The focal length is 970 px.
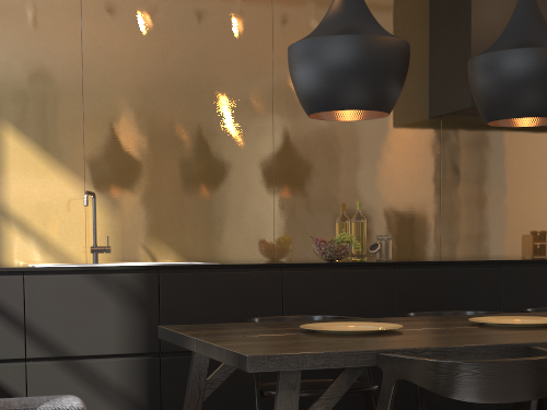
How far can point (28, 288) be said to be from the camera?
440cm

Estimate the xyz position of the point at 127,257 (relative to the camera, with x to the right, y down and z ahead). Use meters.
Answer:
(-0.80, 0.29, 5.26)

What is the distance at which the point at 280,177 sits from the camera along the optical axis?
558 cm

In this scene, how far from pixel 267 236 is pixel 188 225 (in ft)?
1.53

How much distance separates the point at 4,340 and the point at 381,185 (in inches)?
97.0

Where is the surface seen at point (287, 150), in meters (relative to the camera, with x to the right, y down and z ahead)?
(0.08, -0.31, 5.60)

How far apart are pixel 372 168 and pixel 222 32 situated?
3.85 feet

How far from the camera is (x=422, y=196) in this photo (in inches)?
232

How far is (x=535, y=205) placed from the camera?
6.15 metres

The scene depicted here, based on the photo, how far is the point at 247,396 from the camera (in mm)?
4724

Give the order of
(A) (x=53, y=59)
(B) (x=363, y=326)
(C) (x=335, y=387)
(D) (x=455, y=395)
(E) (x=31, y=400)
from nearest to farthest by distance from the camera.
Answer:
1. (E) (x=31, y=400)
2. (D) (x=455, y=395)
3. (C) (x=335, y=387)
4. (B) (x=363, y=326)
5. (A) (x=53, y=59)

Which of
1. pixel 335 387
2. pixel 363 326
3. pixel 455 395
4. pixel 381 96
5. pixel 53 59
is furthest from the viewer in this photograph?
pixel 53 59

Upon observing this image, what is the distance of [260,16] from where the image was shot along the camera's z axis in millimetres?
5583

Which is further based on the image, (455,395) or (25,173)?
(25,173)

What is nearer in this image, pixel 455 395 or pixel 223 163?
pixel 455 395

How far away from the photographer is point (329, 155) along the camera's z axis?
5691 mm

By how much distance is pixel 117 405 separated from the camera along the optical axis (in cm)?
451

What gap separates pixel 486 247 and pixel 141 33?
2.44m

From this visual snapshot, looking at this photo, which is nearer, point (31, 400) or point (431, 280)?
point (31, 400)

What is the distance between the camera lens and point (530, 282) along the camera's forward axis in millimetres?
5293

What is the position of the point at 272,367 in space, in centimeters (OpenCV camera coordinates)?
(0, 44, 260)

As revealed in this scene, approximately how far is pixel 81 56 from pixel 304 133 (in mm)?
1319

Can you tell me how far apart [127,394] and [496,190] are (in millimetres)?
2757
